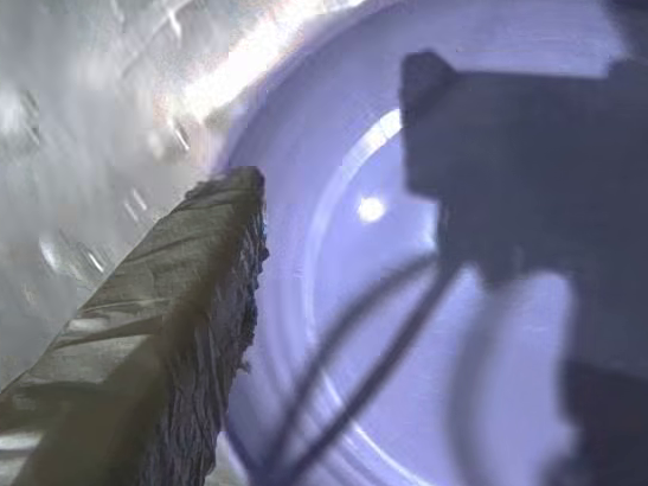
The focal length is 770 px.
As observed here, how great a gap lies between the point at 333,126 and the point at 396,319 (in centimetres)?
6.4

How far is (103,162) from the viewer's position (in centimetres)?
26.5

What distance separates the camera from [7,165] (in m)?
0.275

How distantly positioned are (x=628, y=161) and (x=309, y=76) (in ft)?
0.329

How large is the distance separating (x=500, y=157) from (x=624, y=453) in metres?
0.101

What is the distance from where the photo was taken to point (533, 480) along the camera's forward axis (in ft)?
0.772

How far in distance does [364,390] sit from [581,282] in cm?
7.8

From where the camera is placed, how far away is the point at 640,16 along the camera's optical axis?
0.677 feet

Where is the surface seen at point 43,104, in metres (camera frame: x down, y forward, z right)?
(-0.045, 0.267, -0.089)

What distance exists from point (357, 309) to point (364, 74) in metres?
0.074

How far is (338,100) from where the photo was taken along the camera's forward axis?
0.240 meters

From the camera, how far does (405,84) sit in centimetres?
23.4

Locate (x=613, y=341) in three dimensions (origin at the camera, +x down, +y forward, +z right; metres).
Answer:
(0.031, 0.227, 0.090)

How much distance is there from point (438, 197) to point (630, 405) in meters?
0.089

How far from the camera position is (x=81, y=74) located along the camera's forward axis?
0.857 ft

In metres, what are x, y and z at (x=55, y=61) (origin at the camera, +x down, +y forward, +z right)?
(-0.058, 0.263, -0.084)

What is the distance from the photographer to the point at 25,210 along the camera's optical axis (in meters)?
0.276

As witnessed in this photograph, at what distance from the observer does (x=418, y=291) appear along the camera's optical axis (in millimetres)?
242
